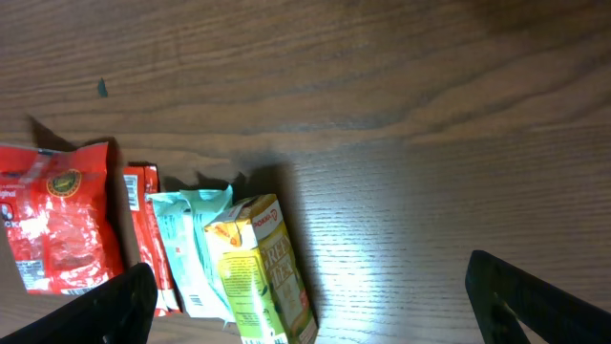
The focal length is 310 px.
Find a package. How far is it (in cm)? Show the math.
Position in the image: (62, 240)
Edges: (50, 151), (68, 293)
Size in the image = √((68 − 50)² + (293 − 151)²) = 143 px
True size ≈ 13.6 cm
Distance from the camera = focal length × true size ÷ size in the image = 310 × 13.6 ÷ 143 = 29.5 cm
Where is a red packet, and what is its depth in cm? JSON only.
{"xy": [140, 177], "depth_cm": 28.1}
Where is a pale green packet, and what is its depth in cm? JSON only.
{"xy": [206, 305], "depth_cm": 27.3}
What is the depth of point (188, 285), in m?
0.270
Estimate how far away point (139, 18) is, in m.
0.251
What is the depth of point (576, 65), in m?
0.184
